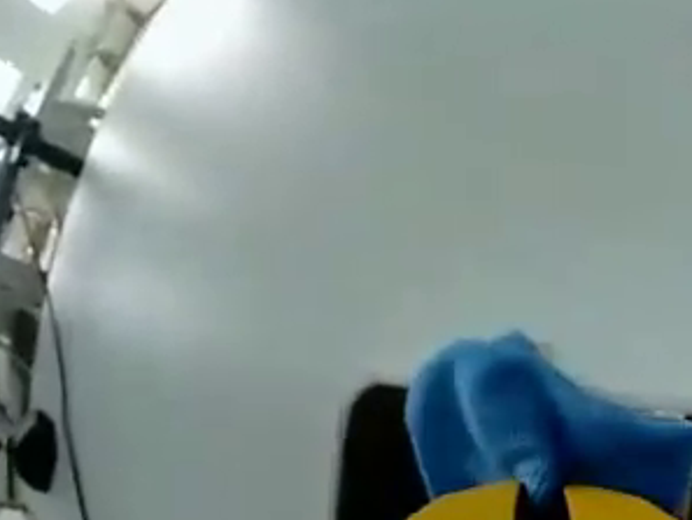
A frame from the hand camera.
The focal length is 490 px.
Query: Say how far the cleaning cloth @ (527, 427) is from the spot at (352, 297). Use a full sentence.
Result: The spot at (352, 297) lies at a distance from the cleaning cloth @ (527, 427) of about 0.105 m.
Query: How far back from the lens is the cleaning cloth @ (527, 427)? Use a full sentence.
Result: The z-distance from the camera to the cleaning cloth @ (527, 427) is 0.103 m.
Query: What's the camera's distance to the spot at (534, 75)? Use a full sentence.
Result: From where the picture was taken, the spot at (534, 75) is about 0.176 m away.
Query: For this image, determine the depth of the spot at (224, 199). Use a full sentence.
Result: From where the picture was taken, the spot at (224, 199) is about 0.289 m away.
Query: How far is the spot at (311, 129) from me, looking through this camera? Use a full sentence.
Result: The depth of the spot at (311, 129) is 0.256 m.
